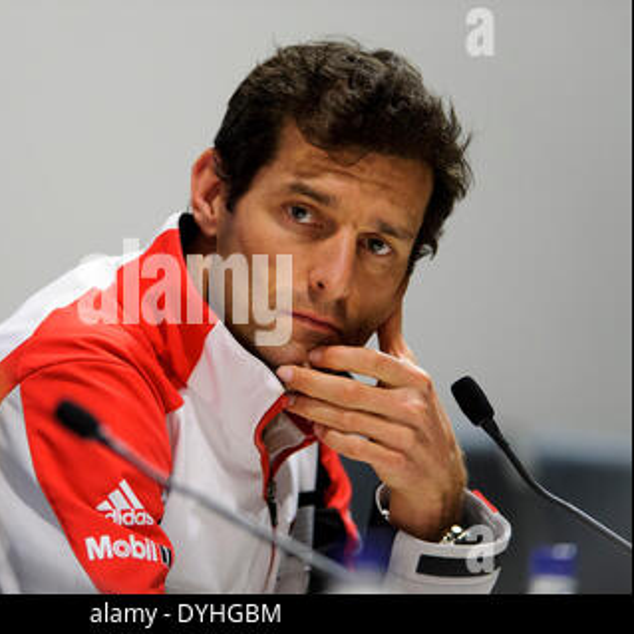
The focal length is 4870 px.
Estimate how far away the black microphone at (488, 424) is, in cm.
354.4
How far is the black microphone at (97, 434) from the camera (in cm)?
335.0
